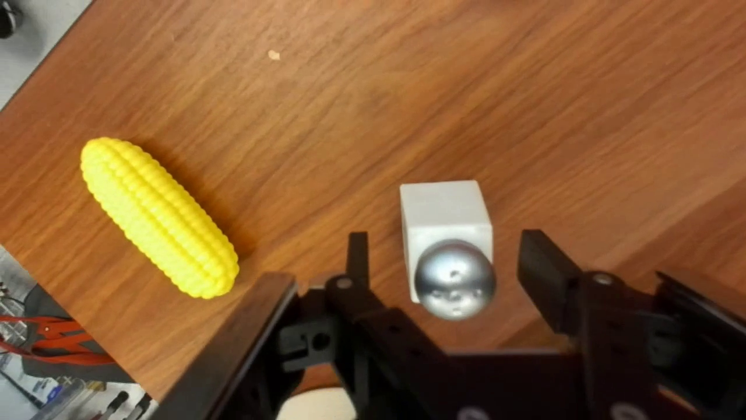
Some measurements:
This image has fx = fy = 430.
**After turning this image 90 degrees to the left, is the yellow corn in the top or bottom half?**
Bottom.

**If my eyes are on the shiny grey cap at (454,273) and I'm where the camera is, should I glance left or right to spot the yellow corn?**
Left.

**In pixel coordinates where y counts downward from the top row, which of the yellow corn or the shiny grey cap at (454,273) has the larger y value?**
The shiny grey cap.

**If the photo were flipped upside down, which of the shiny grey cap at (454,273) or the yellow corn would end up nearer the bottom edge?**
The yellow corn.

